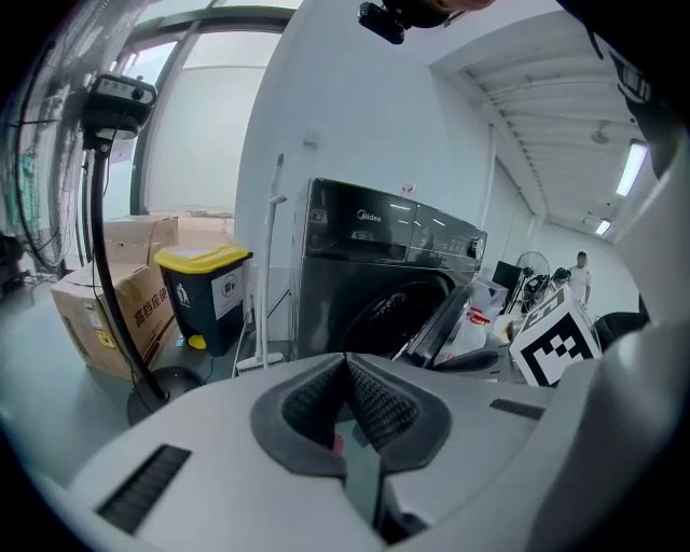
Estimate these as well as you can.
camera-to-surface at (x=467, y=196) minus camera-to-surface at (x=460, y=274)? No need to be exact.
=> From the viewpoint, the surface at (x=467, y=196) is farther than the surface at (x=460, y=274) by approximately 0.97 metres.
camera to the surface at (x=483, y=275) distance pls
No need to be exact.
=> From the look of it, the surface at (x=483, y=275) is 2.37 metres from the camera.
Determine the distance from the surface at (x=464, y=226) to the surface at (x=467, y=196). No need to be exact.
=> Between the surface at (x=464, y=226) and the surface at (x=467, y=196), the distance is 1.59 metres.
Estimate how far from the lens the surface at (x=486, y=271) is. No need to be exact.
=> From the lens, the surface at (x=486, y=271) is about 2.37 metres away.
Camera-to-surface at (x=275, y=281) range? No need to be exact.
=> From the viewpoint of this photo, the surface at (x=275, y=281) is 0.92 metres away.
Tell me the distance from the camera to the surface at (x=464, y=226). No need to be exact.
=> Relative to the camera, the surface at (x=464, y=226) sits at a depth of 0.37 metres.
Need depth of the surface at (x=364, y=156) from the camera. No need to be exact.
=> The surface at (x=364, y=156) appears at a camera distance of 0.95 metres.
What distance separates the surface at (x=364, y=156) from the surface at (x=275, y=281)? No need to be exact.
=> The segment joining the surface at (x=364, y=156) and the surface at (x=275, y=281) has a length of 0.99 metres.
